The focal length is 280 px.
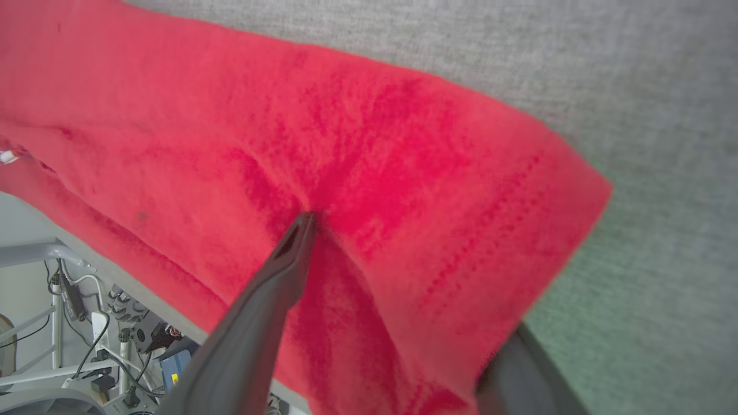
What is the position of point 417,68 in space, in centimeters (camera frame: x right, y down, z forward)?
(1.5, -4.0, 8.2)

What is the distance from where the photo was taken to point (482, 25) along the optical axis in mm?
74

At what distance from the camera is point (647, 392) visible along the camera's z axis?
0.239ft

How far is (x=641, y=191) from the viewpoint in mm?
67

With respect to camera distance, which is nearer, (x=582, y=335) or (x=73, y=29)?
(x=582, y=335)

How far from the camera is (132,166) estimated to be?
0.457 ft

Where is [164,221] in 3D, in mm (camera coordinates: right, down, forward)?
(-99, 8, 136)

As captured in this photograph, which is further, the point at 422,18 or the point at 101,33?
the point at 101,33

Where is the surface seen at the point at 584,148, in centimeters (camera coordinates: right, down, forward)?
(5.6, -1.4, 7.1)

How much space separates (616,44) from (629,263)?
0.055 meters

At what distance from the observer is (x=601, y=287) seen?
2.95 inches

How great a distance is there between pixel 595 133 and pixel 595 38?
0.90 inches

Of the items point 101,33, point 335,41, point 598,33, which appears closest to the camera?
point 598,33

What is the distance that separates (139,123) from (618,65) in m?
0.181

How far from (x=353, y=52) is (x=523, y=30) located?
0.048 m

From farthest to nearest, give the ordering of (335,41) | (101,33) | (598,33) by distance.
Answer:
1. (101,33)
2. (335,41)
3. (598,33)

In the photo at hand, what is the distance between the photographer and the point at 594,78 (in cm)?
6.7

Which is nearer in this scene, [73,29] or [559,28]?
[559,28]

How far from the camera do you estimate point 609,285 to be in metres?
0.074

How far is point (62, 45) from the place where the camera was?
0.140 meters

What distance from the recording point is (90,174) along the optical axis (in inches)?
5.91

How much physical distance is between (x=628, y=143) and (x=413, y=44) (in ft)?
0.201
